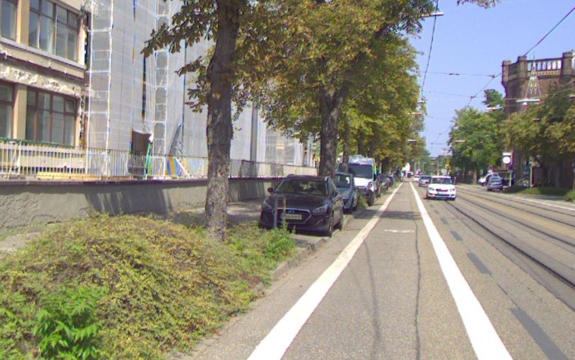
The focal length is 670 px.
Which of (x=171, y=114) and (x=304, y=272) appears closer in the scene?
(x=304, y=272)

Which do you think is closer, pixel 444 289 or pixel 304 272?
pixel 444 289

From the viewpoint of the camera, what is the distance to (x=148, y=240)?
22.0 ft

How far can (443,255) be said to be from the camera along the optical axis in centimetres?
1314

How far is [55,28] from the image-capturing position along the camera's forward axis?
99.1 ft

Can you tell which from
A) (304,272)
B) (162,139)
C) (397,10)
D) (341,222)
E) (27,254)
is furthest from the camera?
(162,139)

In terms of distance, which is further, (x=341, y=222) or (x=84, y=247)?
(x=341, y=222)

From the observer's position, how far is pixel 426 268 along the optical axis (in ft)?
36.9

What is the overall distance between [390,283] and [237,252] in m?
2.01

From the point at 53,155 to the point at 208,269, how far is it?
25.0 metres

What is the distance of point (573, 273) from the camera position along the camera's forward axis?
11450 mm

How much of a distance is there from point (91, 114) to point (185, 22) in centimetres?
2389

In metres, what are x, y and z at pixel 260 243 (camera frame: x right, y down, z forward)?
(-0.47, 1.00, 11.15)

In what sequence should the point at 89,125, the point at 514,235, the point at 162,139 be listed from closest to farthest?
the point at 514,235 < the point at 89,125 < the point at 162,139

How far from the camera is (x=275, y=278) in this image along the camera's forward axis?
9659 mm

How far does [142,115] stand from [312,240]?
24647mm

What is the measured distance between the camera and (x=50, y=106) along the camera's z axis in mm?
30103

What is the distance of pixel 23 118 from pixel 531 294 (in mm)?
30039

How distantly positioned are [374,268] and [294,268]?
120cm

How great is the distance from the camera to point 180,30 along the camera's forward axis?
1047 centimetres

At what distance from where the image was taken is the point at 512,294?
29.6ft

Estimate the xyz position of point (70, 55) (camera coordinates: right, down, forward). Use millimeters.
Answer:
(-10861, -6045, 32554)

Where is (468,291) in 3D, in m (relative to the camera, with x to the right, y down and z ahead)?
(2.17, 1.33, 9.11)
